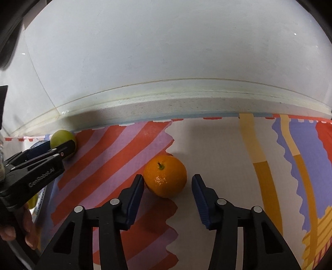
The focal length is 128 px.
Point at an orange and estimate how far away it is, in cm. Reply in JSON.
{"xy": [165, 176], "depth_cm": 10.1}
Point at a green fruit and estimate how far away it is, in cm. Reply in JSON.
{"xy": [61, 138], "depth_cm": 14.2}
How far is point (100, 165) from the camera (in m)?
0.15
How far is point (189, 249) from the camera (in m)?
0.09
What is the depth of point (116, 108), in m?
0.16
